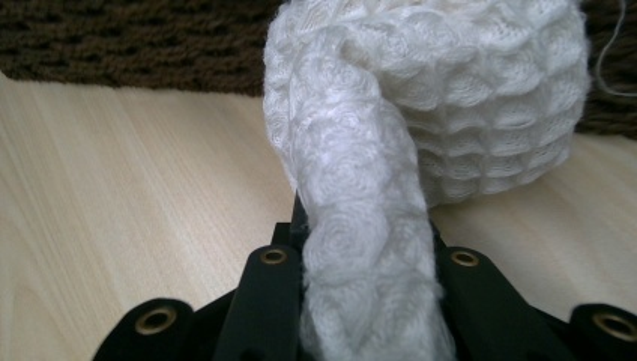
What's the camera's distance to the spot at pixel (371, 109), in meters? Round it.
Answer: 0.07
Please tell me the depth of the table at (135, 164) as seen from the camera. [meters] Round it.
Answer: 0.16
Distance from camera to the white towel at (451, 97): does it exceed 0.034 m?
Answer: yep
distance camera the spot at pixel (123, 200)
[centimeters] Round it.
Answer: 15
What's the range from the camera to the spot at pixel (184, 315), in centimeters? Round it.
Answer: 6
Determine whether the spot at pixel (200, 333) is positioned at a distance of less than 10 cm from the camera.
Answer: yep
